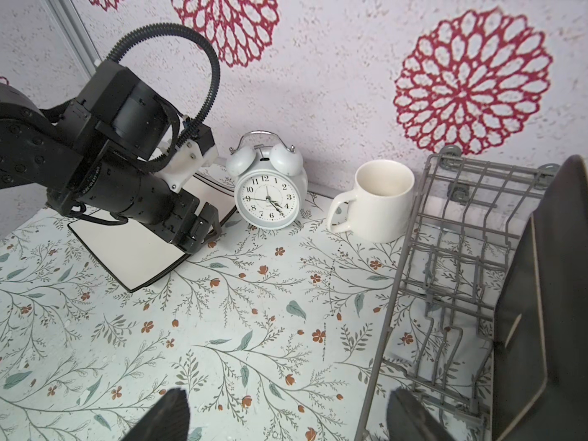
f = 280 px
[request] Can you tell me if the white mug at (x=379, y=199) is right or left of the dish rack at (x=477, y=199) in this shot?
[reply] Left.
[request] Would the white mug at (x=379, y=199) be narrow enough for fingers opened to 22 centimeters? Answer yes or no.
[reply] Yes.
